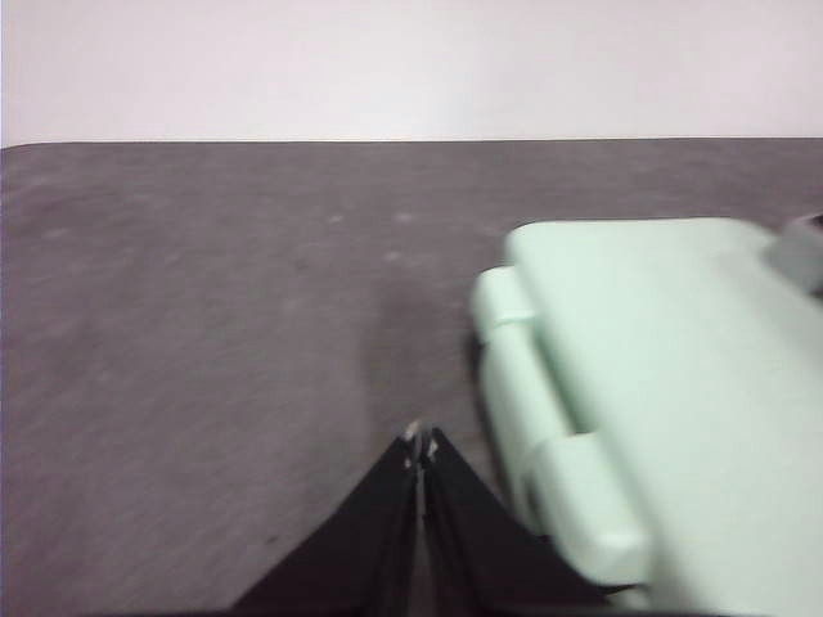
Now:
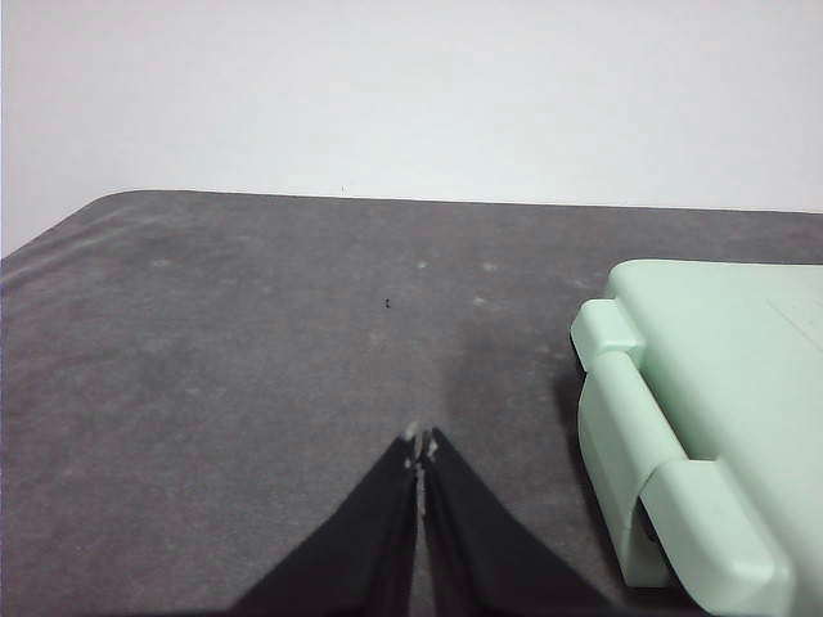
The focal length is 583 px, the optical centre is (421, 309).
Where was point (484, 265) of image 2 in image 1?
[397, 215]
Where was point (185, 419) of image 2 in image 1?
[99, 409]
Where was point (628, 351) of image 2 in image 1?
[523, 323]
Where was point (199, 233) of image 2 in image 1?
[95, 193]
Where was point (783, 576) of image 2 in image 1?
[643, 542]
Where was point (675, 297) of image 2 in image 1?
[568, 264]
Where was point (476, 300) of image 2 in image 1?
[391, 255]
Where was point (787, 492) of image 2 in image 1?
[648, 463]
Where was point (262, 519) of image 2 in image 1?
[187, 507]
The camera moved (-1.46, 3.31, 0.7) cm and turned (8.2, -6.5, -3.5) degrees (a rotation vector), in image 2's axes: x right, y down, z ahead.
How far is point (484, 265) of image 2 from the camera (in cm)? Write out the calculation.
Match in image 1: (397, 215)
Lens distortion: small
Corrected for the turn = (397, 215) rotated by (-8.2, 6.5, 3.5) degrees = (466, 300)
Disparity in y = 300 − 265 = 35 px
Pixels from centre = 300 − 309 = -9 px
Depth = (focal length × move down − pixels from centre × move ahead) / disparity = (583 × 3.31 − (-9) × 0.7) / 35 = (1929.73 − (-6.3)) / 35 = 1936.03 / 35 = 55.3 cm
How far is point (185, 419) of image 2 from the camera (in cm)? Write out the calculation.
Match in image 1: (99, 409)
Lens distortion: small
Corrected for the turn = (99, 409) rotated by (-8.2, 6.5, 3.5) degrees = (164, 472)
Disparity in y = 472 − 419 = 53 px
Pixels from centre = 472 − 309 = 163 px
Depth = (focal length × move down − pixels from centre × move ahead) / disparity = (583 × 3.31 − 163 × 0.7) / 53 = (1929.73 − 114.1) / 53 = 1815.63 / 53 = 34.3 cm
